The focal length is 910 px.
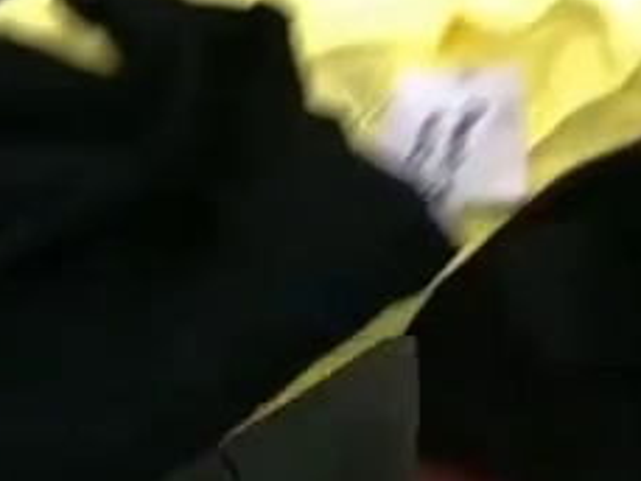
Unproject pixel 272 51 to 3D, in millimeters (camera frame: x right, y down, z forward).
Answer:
(-15, -64, 314)

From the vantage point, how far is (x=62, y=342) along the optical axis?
262 mm

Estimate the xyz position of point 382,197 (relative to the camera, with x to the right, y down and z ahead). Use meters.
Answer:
(0.018, -0.012, 0.257)

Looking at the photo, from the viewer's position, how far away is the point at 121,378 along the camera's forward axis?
25.3 cm

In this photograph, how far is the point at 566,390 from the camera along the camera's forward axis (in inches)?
9.76

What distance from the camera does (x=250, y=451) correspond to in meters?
0.077

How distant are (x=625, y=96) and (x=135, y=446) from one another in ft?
0.637

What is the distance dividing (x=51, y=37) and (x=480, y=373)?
182mm

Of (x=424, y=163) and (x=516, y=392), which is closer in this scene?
(x=516, y=392)

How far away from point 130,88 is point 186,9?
3.1cm

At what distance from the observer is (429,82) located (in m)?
0.304

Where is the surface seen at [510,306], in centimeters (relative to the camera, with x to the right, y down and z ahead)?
(5.5, 1.9, 25.6)

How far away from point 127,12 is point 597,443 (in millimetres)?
195

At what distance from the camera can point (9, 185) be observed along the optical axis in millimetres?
278

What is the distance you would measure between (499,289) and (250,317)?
2.76 inches

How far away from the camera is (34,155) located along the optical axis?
28.6cm

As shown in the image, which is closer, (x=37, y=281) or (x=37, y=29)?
(x=37, y=281)

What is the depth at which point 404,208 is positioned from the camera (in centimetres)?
25.5

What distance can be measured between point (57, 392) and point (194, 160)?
2.88 inches

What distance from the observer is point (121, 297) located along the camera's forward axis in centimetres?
26.7

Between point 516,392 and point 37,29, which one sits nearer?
point 516,392
